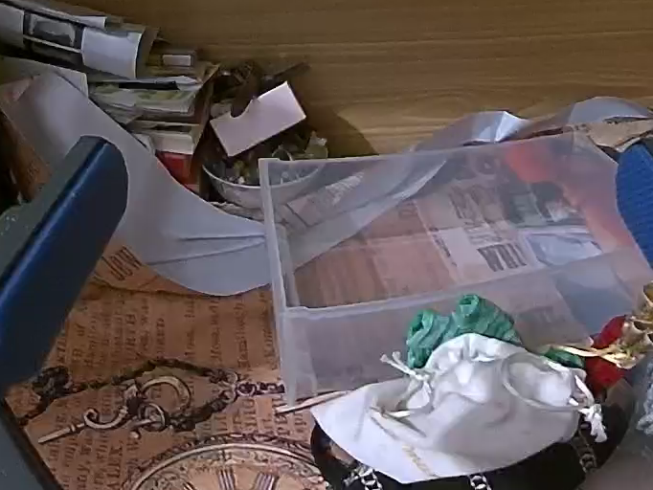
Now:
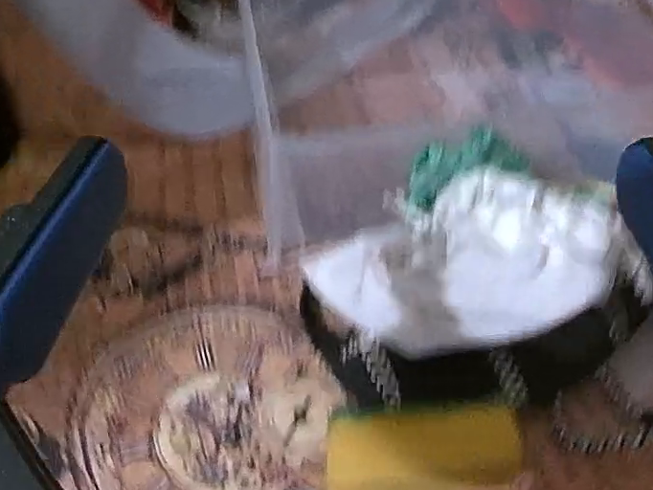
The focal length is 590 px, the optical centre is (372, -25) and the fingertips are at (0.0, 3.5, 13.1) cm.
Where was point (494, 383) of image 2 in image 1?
out of view
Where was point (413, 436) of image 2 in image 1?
out of view
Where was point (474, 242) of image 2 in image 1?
[460, 391]
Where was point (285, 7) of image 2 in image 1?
[302, 174]
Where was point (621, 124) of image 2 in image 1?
[616, 270]
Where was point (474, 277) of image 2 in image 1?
[459, 418]
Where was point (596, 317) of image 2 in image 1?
[566, 450]
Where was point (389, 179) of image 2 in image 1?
[392, 336]
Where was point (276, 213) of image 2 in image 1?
[291, 362]
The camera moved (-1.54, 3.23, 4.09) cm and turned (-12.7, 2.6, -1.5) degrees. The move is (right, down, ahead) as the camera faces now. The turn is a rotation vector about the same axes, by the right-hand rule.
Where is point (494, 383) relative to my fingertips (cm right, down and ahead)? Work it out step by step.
Match in image 1: out of view, so can't triangulate
Depth ≈ 18.0 cm
Right of the camera ≈ 4.6 cm
Down from the camera ≈ 15.4 cm
From the fingertips = (right, down, depth) − fingertips = (4.6, 15.4, 18.0) − (0.0, 3.5, 13.1) = (4.6, 11.9, 4.9) cm
Between the fingers? no
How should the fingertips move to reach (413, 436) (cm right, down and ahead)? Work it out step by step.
Match in image 1: out of view, so can't triangulate
Depth ≈ 14.5 cm
Right of the camera ≈ 1.3 cm
Down from the camera ≈ 14.7 cm
From the fingertips = (right, down, depth) − fingertips = (1.3, 14.7, 14.5) − (0.0, 3.5, 13.1) = (1.3, 11.2, 1.4) cm
Between the fingers? no
